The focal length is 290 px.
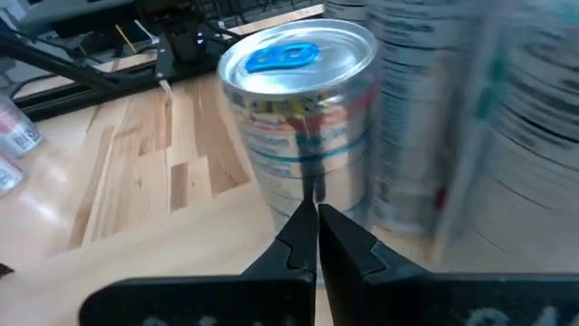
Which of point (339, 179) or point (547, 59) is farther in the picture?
point (339, 179)

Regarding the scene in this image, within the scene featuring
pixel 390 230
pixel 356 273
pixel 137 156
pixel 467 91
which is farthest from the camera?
pixel 137 156

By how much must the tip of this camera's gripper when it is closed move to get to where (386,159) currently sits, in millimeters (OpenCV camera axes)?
(37, -20, 42)

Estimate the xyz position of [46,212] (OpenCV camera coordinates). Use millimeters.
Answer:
(-279, 55, 325)

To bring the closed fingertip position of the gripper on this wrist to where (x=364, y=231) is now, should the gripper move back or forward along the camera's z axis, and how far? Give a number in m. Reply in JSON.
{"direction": "back", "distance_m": 0.030}

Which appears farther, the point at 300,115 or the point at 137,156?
the point at 137,156

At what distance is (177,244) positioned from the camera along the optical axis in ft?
0.703

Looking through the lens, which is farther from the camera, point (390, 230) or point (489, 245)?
point (390, 230)

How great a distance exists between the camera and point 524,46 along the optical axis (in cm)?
7.8

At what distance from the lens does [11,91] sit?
0.571 metres

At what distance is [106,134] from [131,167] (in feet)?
0.345

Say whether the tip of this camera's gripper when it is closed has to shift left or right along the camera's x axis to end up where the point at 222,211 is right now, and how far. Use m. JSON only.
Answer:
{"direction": "left", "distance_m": 0.068}

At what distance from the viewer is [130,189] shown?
33.0cm

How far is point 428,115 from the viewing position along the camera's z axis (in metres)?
0.119

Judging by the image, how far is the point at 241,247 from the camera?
204 millimetres

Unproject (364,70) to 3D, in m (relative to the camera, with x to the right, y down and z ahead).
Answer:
(0.021, -0.028, 0.088)

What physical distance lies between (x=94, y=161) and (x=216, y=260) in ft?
0.927

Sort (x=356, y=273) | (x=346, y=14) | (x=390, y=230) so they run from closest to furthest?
(x=356, y=273) → (x=346, y=14) → (x=390, y=230)

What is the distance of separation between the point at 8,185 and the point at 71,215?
4.57 inches

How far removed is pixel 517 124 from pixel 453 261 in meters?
0.089

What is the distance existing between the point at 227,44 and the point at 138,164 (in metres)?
0.271

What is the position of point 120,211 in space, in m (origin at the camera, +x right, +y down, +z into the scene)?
(-0.185, 0.051, 0.309)

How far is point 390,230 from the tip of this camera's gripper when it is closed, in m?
0.101

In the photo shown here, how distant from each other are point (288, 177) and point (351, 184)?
25mm

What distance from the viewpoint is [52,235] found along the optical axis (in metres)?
0.299

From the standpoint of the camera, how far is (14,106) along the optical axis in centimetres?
39.7

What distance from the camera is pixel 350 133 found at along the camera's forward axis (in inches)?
3.82
